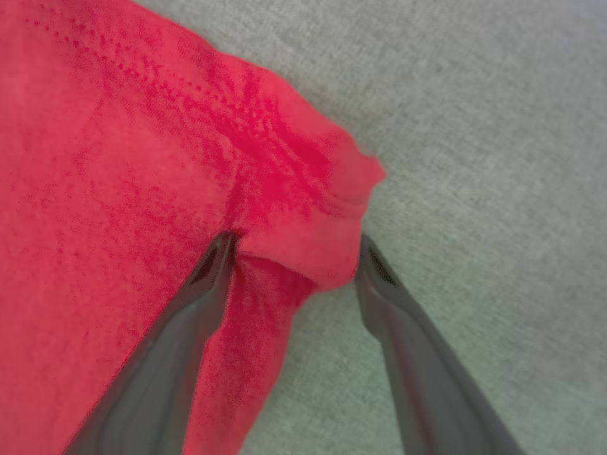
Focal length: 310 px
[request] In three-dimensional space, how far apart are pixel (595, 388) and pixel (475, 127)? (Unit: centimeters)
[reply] 10.6
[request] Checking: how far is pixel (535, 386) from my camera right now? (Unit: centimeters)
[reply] 11.1
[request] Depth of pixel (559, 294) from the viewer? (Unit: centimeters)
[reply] 10.5
